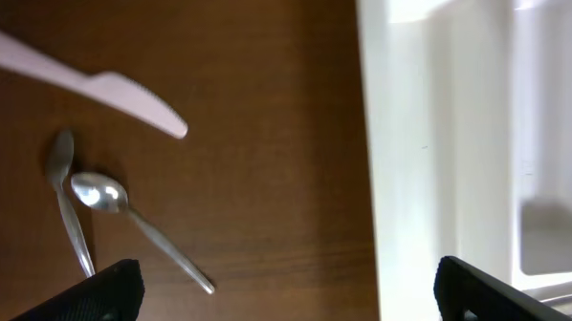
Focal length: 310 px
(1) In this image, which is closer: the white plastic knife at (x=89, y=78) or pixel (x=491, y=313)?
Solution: pixel (x=491, y=313)
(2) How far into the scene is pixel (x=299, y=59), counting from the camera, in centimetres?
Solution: ~23.6 cm
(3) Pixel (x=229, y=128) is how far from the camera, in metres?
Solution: ~0.245 m
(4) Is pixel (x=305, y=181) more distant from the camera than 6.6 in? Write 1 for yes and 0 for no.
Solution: 1
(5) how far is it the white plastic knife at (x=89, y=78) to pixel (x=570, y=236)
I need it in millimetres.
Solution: ~395 mm
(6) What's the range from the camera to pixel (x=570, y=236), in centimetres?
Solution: ~23.9 cm
